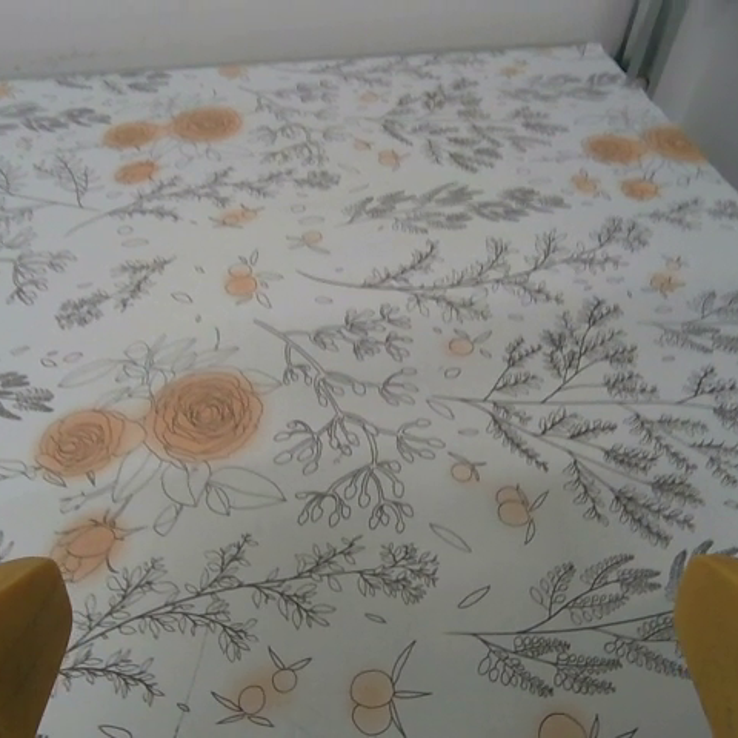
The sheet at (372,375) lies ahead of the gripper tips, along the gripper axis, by 12.9 centimetres.
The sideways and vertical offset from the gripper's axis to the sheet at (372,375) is 0.1 centimetres right and 2.9 centimetres down.
